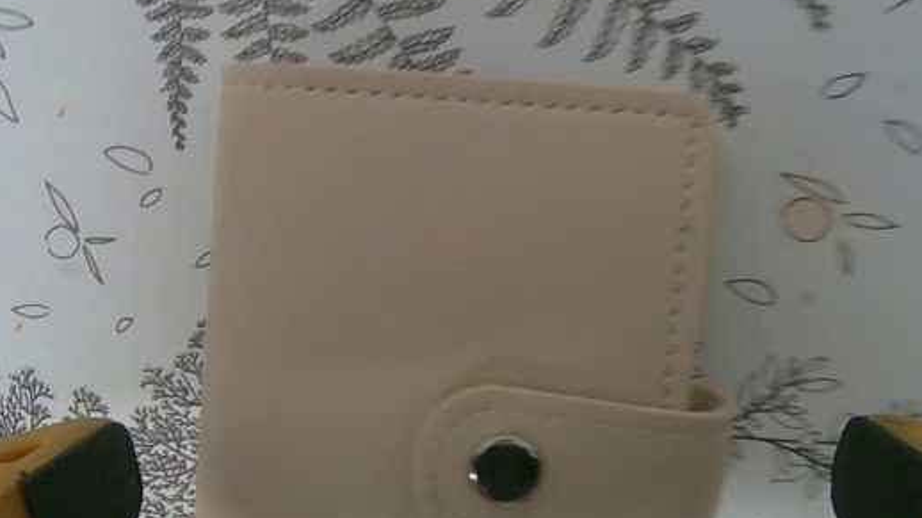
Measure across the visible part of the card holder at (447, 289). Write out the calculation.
True size ≈ 6.9 cm
Edges: (205, 344), (692, 366)
Apparent size = √((692 - 205)² + (366 - 344)²) = 487 px
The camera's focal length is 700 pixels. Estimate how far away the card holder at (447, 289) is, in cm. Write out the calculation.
Depth = focal length × true size / apparent size = 700 × 6.9 / 487 = 9.9 cm
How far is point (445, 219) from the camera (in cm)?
9.5
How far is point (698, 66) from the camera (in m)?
0.113
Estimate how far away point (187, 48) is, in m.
0.125
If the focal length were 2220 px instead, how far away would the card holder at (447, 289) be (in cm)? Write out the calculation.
Depth = focal length × true size / apparent size = 2220 × 6.9 / 487 = 31.5 cm
